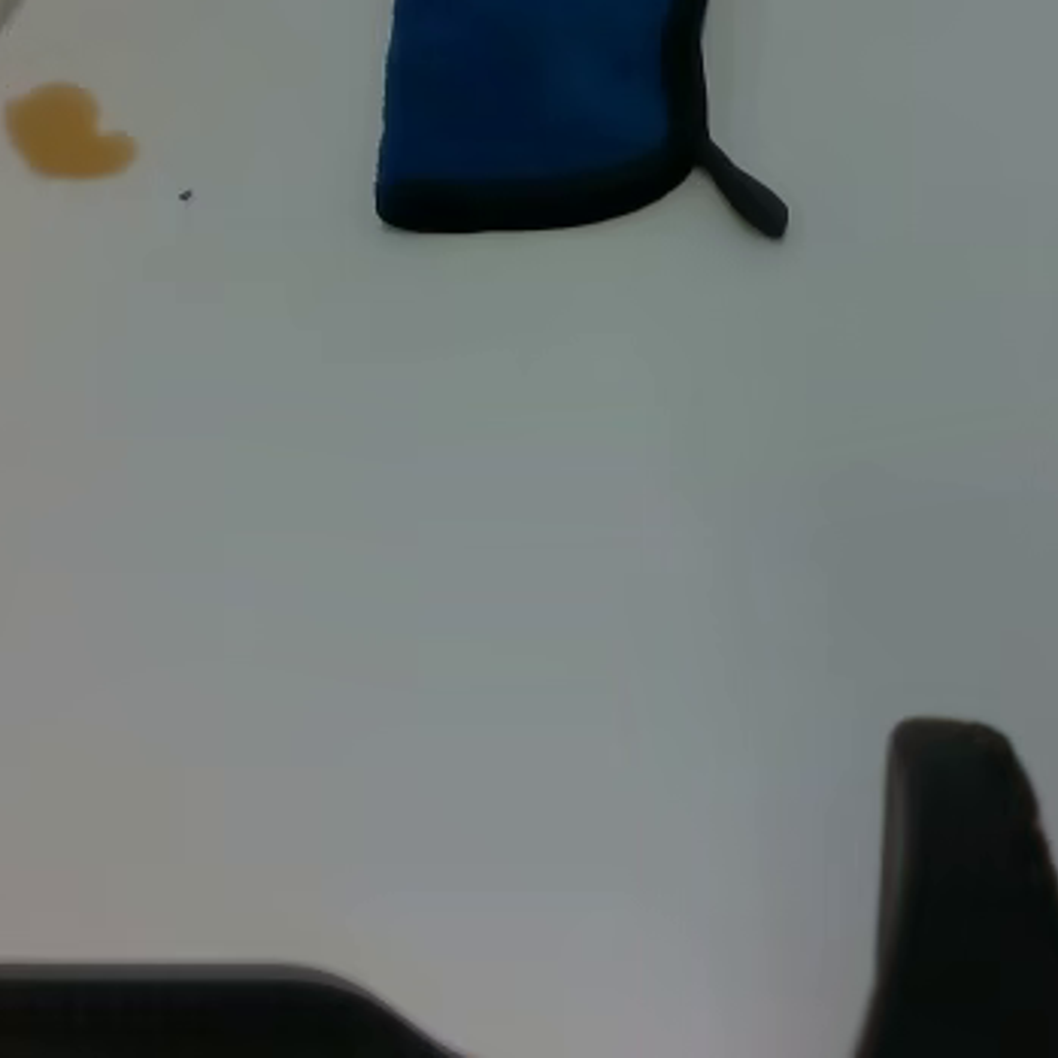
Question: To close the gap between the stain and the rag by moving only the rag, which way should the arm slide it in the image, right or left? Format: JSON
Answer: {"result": "left"}

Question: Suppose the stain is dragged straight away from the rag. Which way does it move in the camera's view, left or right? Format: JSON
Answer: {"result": "left"}

